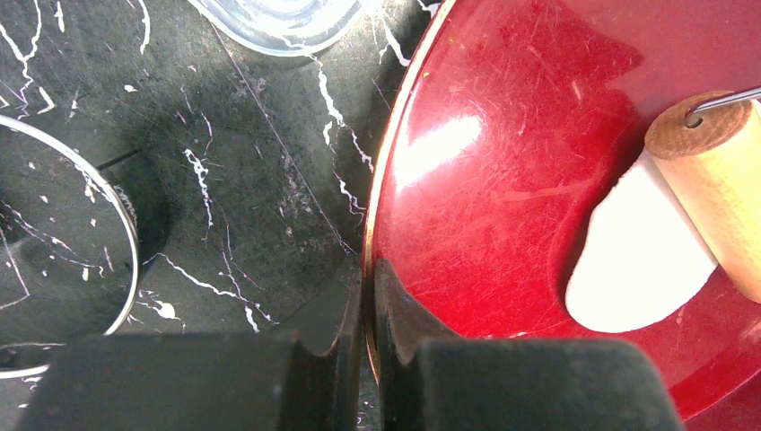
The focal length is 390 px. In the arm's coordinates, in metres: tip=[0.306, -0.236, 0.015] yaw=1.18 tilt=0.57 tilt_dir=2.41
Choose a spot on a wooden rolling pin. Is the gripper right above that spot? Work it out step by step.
Wooden rolling pin: at (706, 154)
Going straight down, the gripper lands at: (366, 263)
Gap right in the picture ≈ 0.114 m
Gap up in the picture ≈ 0.044 m
Picture right, in the arm's axes = (cos(yaw), sin(yaw)) = (cos(1.18), sin(1.18)) = (0.381, 0.925)
Picture up, in the arm's axes = (-sin(yaw), cos(yaw)) = (-0.925, 0.381)
Move = gap right × picture right + gap up × picture up = 0.114 × (0.381, 0.925) + 0.044 × (-0.925, 0.381) = (0.003, 0.122) m
Goal = tip + move = (0.306, -0.236) + (0.003, 0.122) = (0.309, -0.114) m
Distance to move = √(0.003² + 0.122²) = 0.122 m
Lined up (within 0.02 m)? 0.122 ≥ 0.02, so no
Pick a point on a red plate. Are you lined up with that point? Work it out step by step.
Red plate: at (543, 80)
Going straight down, the gripper lands at: (366, 263)
Gap right in the picture ≈ 0.065 m
Gap up in the picture ≈ 0.068 m
Picture right, in the arm's axes = (cos(yaw), sin(yaw)) = (cos(1.18), sin(1.18)) = (0.381, 0.925)
Picture up, in the arm's axes = (-sin(yaw), cos(yaw)) = (-0.925, 0.381)
Move = gap right × picture right + gap up × picture up = 0.065 × (0.381, 0.925) + 0.068 × (-0.925, 0.381) = (-0.038, 0.086) m
Goal = tip + move = (0.306, -0.236) + (-0.038, 0.086) = (0.268, -0.150) m
Distance to move = √((-0.038)² + 0.086²) = 0.094 m
Lined up (within 0.02 m)? 0.094 ≥ 0.02, so no
